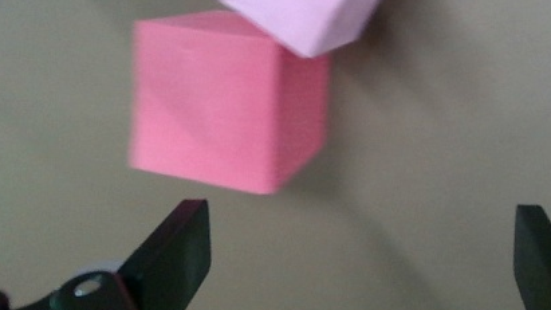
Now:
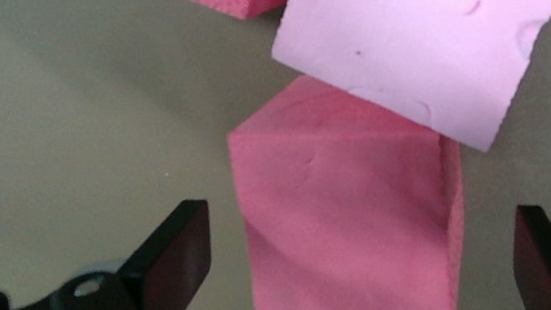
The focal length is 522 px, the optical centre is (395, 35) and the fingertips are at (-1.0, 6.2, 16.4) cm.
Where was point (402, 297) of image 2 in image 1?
[235, 161]
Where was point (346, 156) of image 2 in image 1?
[212, 48]
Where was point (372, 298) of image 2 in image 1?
[214, 159]
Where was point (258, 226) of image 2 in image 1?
[146, 91]
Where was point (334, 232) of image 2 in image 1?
[197, 104]
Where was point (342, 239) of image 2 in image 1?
[201, 110]
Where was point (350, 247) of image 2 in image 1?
[206, 117]
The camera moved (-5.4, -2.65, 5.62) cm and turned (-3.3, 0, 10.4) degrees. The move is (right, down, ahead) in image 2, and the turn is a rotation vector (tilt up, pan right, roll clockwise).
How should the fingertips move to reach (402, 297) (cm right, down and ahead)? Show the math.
Same point in image 1: (235, 161)
Lens distortion: small
With the camera's turn undone = (235, 161) rotated by (3.3, 0, -10.4) degrees = (260, 156)
Parallax in x = 260 - 402 = -142 px
Pixels from centre = 260 - 395 = -135 px
Depth = (focal length * move right - pixels from centre * move ahead) / parallax = (522 * (-5.4) - (-135) * 5.62) / (-142) = (-2818.8 - (-758.7)) / (-142) = -2060.1 / (-142) = 14.5 cm
Right of the camera = (x - centre x) * depth / focal length = (402 - 395) * 14.5 / 522 = 0.2 cm
Down from the camera = (y - centre y) * depth / focal length = (297 - 35) * 14.5 / 522 = 7.3 cm
From the fingertips = (right, down, depth) - fingertips = (0.2, 7.3, 14.5) - (-1.0, 6.2, 16.4) = (1.2, 1.1, -1.9) cm
Between the fingers? yes
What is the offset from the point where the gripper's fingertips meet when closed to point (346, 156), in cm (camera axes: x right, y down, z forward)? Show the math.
Same point in image 1: (212, 48)
Lens distortion: small
With the camera's turn undone = (212, 48) rotated by (3.3, 0, -10.4) degrees = (215, 51)
Parallax in x = 215 - 346 = -131 px
Pixels from centre = 215 - 395 = -180 px
Depth = (focal length * move right - pixels from centre * move ahead) / parallax = (522 * (-5.4) - (-180) * 5.62) / (-131) = (-2818.8 - (-1011.6)) / (-131) = -1807.2 / (-131) = 13.8 cm
Right of the camera = (x - centre x) * depth / focal length = (346 - 395) * 13.8 / 522 = -1.3 cm
Down from the camera = (y - centre y) * depth / focal length = (156 - 35) * 13.8 / 522 = 3.2 cm
From the fingertips = (right, down, depth) - fingertips = (-1.3, 3.2, 13.8) - (-1.0, 6.2, 16.4) = (-0.3, -3.0, -2.6) cm
Between the fingers? no
